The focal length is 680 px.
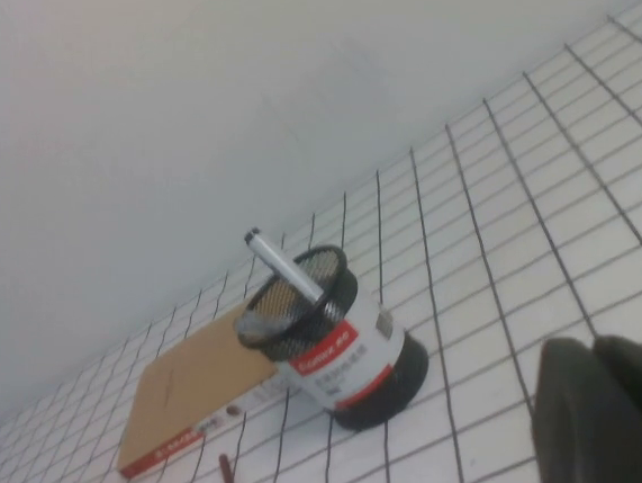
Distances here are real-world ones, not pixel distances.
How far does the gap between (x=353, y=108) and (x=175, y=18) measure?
0.21m

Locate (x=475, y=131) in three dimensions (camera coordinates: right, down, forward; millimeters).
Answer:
(157, -113, 698)

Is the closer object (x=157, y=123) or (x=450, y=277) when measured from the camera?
(x=450, y=277)

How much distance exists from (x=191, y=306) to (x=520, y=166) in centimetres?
48.2

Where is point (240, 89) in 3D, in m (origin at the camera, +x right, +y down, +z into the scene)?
(-0.090, -0.169, 0.762)

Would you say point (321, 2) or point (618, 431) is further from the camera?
point (321, 2)

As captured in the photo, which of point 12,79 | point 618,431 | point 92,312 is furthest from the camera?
point 92,312

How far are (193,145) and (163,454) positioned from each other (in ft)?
1.19

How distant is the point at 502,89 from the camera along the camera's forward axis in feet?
2.40

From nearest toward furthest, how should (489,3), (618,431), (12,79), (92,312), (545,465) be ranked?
(618,431), (545,465), (489,3), (12,79), (92,312)

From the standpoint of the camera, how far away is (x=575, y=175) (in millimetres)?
515

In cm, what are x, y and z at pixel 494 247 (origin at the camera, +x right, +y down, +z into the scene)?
(13.1, 0.4, 51.3)

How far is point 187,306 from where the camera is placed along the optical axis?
90.0 centimetres

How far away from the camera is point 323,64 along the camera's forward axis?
742 millimetres

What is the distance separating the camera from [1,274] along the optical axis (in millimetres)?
928

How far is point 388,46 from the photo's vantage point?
2.382ft

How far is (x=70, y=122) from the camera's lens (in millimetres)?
799

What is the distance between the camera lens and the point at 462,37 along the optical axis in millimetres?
716

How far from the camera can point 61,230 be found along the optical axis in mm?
882

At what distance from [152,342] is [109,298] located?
0.10 meters

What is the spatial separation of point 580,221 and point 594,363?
39.0 cm

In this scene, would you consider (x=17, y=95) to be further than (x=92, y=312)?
No

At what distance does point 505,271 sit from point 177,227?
1.643 ft
